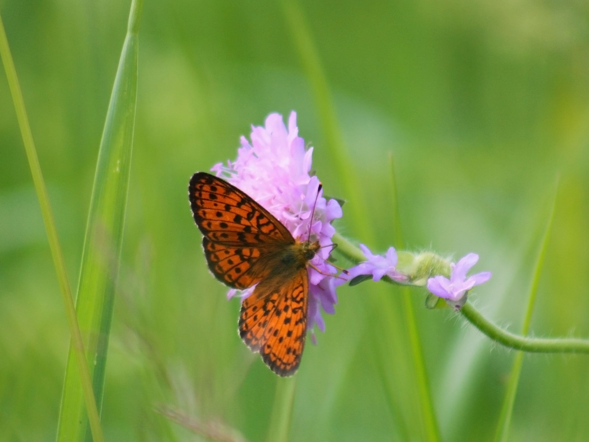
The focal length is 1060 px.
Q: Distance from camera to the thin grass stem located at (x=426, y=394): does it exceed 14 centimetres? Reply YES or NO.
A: YES
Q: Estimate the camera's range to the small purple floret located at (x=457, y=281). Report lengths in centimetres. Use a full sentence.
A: The distance from the camera to the small purple floret located at (x=457, y=281) is 17.4 centimetres.
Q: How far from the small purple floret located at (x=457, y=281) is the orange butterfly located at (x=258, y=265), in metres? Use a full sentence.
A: Between the orange butterfly located at (x=258, y=265) and the small purple floret located at (x=457, y=281), the distance is 0.045 metres.
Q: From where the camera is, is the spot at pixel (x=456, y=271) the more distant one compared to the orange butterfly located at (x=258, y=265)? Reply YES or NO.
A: NO
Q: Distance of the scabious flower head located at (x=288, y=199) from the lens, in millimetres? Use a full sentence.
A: Along the camera's viewing axis, the scabious flower head located at (x=288, y=199) is 197 millimetres out.
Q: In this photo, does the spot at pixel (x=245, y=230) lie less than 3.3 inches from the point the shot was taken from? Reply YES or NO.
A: NO
